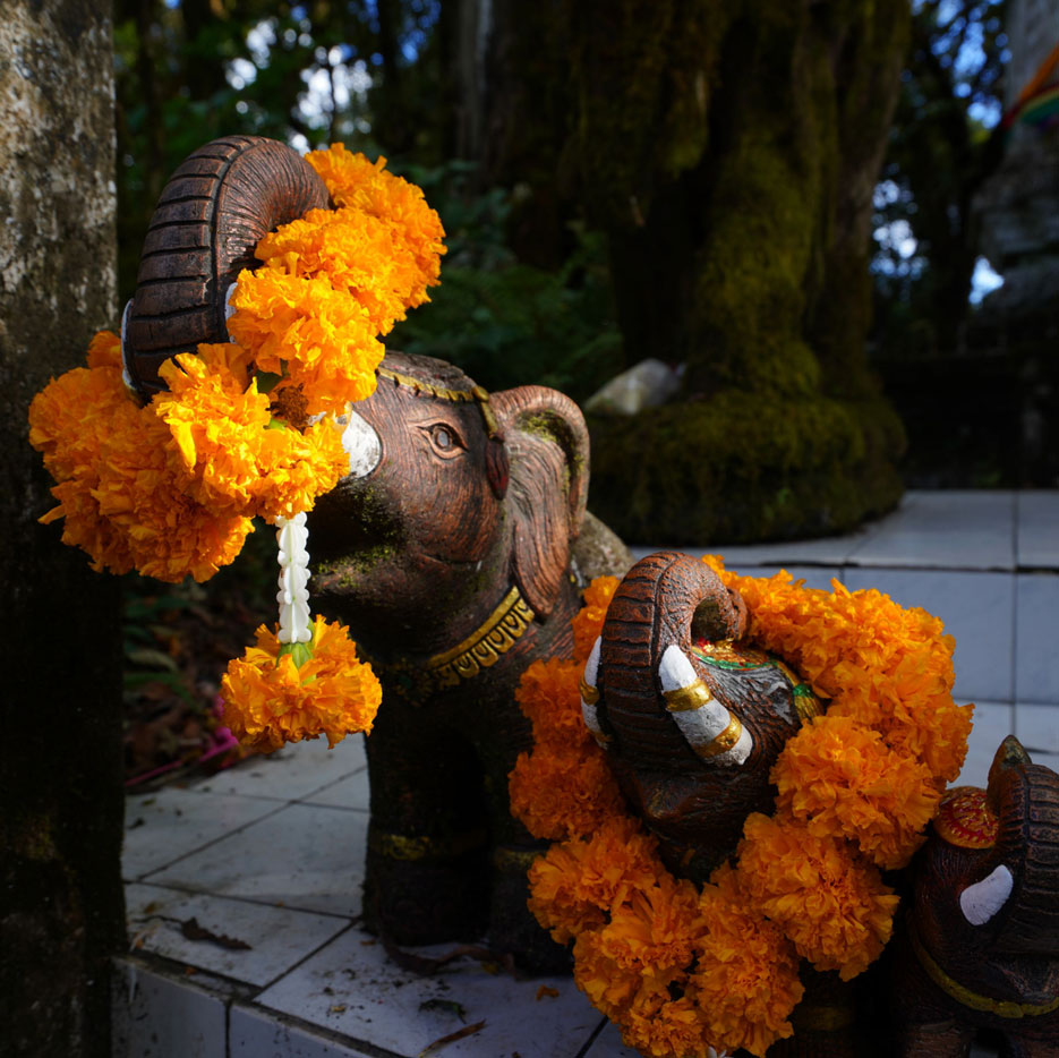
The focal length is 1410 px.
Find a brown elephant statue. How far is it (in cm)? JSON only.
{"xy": [411, 562], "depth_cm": 64.8}
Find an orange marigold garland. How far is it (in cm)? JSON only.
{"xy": [252, 434], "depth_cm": 53.3}
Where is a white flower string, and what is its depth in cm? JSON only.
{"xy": [293, 583], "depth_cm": 57.6}
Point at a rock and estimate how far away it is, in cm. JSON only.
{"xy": [637, 389], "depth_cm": 147.1}
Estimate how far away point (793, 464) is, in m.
1.34
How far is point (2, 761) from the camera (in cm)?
70.5
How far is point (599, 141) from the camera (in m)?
1.36
